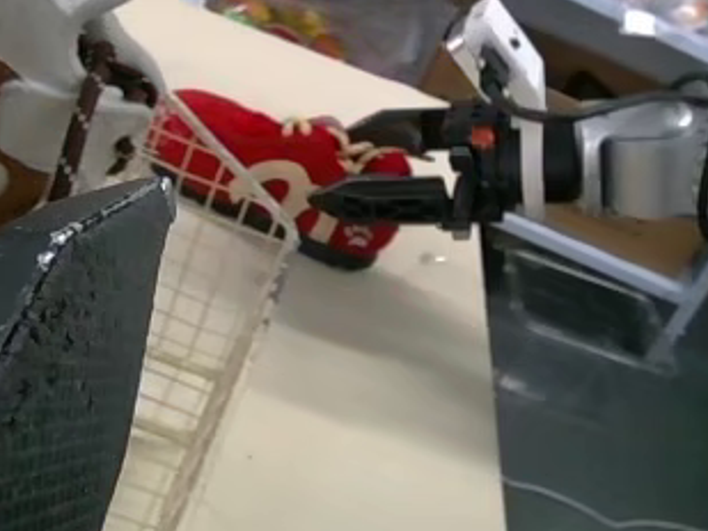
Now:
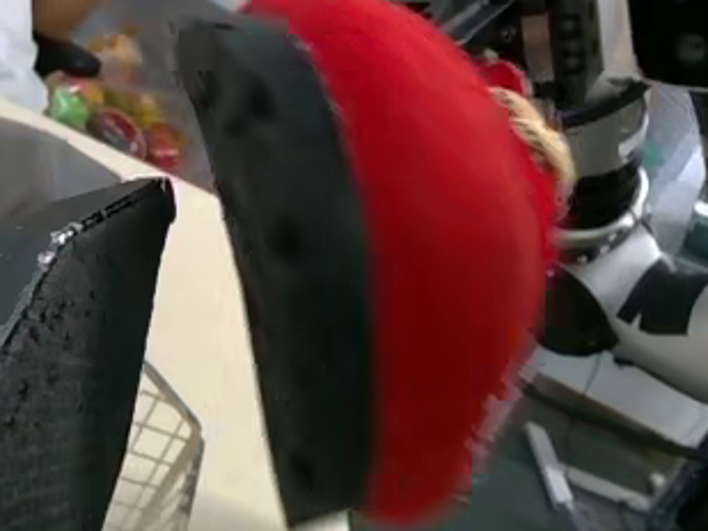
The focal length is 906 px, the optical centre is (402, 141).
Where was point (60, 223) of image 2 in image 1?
on the gripper
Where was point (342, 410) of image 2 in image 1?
moved
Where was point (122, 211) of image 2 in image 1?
on the gripper
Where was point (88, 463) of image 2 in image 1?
on the gripper
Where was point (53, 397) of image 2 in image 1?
on the gripper
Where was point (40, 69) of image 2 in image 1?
out of view
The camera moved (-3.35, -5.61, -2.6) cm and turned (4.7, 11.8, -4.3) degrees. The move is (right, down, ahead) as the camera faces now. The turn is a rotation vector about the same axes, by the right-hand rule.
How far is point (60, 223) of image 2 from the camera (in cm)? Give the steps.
Same point in image 1: it moves with the camera, so can't triangulate
Estimated depth: about 7.8 cm
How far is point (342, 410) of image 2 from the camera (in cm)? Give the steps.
Same point in image 1: it moved, so can't triangulate
Estimated depth: about 9.6 cm
